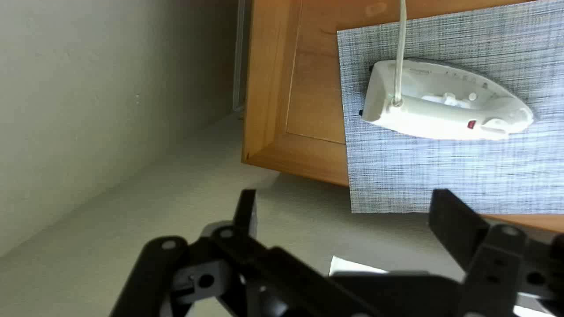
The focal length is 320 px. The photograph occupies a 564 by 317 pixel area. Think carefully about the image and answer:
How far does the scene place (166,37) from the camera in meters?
0.72

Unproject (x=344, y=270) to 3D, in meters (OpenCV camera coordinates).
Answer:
(0.102, 0.185, 0.547)

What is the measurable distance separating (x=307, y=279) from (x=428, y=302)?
33 millimetres

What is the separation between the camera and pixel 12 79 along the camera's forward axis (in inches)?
17.59

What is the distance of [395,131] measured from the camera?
553 millimetres

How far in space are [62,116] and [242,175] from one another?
1.219 feet

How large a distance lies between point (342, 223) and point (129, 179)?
470mm

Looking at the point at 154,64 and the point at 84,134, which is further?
the point at 154,64

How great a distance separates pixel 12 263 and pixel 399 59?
2.010ft

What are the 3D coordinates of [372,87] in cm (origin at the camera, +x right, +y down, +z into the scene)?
(13.1, -10.9, 47.7)

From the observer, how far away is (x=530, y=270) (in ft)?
0.37

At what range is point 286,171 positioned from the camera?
636mm

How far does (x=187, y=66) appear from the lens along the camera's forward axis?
83.3cm

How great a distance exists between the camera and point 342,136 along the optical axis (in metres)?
0.58

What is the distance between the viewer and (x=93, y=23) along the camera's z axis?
53.8cm

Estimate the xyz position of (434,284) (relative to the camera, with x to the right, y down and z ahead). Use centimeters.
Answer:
(4.3, 3.5, 9.3)

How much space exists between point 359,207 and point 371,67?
10.46 inches

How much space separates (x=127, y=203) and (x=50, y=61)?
0.28 metres

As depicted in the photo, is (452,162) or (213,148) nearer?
(452,162)

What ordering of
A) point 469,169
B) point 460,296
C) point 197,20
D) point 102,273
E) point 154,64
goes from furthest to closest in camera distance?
point 197,20
point 154,64
point 469,169
point 102,273
point 460,296

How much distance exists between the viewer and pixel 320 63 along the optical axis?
0.54m

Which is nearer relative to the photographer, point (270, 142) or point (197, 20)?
point (270, 142)

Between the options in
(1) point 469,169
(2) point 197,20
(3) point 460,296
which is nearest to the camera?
(3) point 460,296
